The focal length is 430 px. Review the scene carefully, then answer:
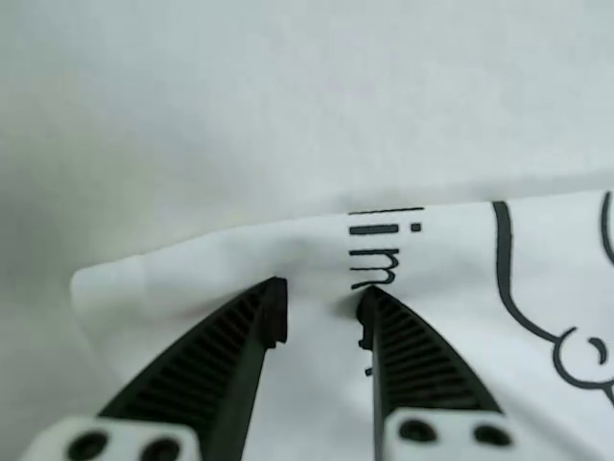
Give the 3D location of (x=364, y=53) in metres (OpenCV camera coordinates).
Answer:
(0.013, -0.042, 0.102)

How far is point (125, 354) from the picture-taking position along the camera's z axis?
0.481 feet

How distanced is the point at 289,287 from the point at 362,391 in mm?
49

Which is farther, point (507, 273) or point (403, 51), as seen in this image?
point (507, 273)

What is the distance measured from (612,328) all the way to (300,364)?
101mm

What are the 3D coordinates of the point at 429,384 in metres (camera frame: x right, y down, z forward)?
(0.025, 0.032, 0.089)

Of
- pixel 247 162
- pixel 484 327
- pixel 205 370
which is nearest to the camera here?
pixel 205 370

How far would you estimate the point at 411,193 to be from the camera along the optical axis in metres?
0.12

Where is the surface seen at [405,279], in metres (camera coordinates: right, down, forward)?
(0.031, 0.015, 0.135)

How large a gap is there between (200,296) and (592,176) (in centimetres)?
11.8

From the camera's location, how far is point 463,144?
115mm

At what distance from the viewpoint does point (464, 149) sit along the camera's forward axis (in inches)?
4.57

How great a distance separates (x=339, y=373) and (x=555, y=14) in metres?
0.12

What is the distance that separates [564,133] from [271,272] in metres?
0.09

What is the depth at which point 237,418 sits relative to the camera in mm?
95

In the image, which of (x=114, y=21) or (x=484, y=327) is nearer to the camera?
(x=114, y=21)

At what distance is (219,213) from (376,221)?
46mm

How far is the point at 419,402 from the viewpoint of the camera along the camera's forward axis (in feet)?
0.28

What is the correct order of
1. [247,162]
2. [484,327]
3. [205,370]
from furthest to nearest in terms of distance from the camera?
[484,327] → [247,162] → [205,370]

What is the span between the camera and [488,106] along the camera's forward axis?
11.0 cm

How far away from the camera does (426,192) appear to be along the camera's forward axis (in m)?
0.12

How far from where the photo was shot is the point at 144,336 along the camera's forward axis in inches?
5.66

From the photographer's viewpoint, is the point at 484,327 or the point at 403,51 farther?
the point at 484,327
